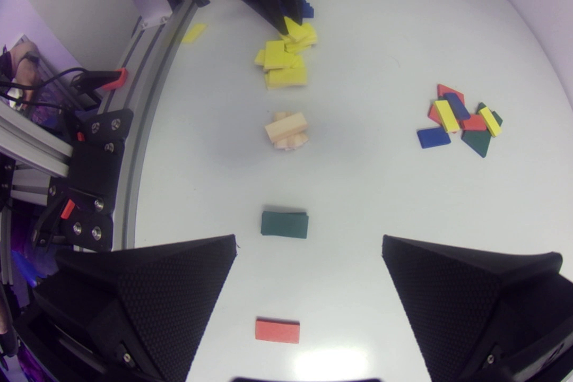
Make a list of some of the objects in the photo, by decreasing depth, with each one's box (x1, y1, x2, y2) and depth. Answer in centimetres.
- yellow block: [181, 23, 207, 44]; 28.7 cm
- red block: [461, 114, 487, 131]; 25.7 cm
- dark green block: [462, 131, 491, 158]; 25.7 cm
- yellow block: [478, 107, 502, 137]; 25.7 cm
- yellow block: [435, 100, 460, 133]; 25.2 cm
- blue block: [443, 93, 471, 120]; 25.2 cm
- blue block: [417, 127, 451, 149]; 25.2 cm
- yellow block: [284, 16, 310, 42]; 25.1 cm
- yellow block: [268, 67, 307, 86]; 25.1 cm
- yellow block: [264, 40, 286, 71]; 24.3 cm
- light wooden block: [265, 112, 308, 143]; 23.4 cm
- dark green block: [261, 211, 309, 239]; 21.6 cm
- red block: [255, 318, 300, 344]; 19.4 cm

